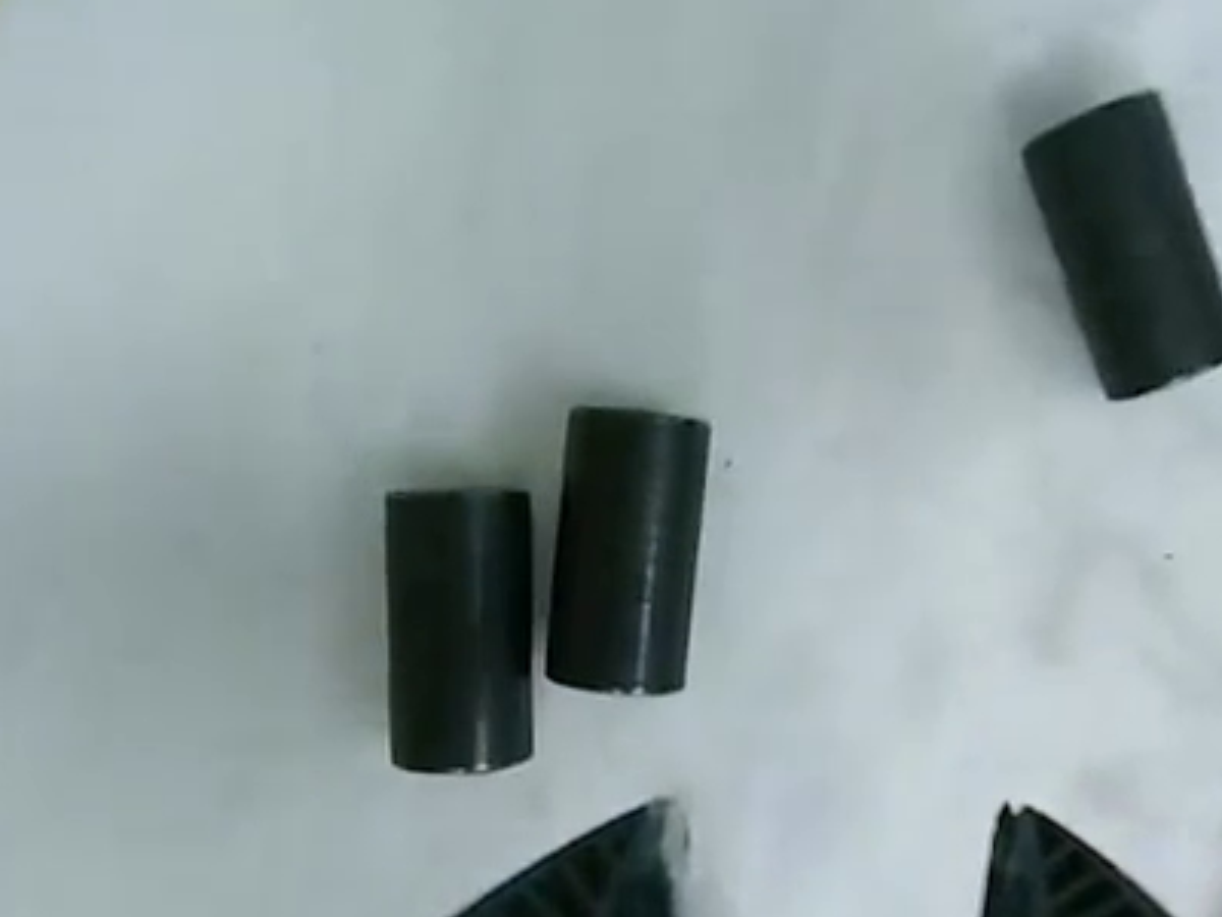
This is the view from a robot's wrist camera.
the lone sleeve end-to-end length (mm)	34
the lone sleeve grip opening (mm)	17
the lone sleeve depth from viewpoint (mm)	166
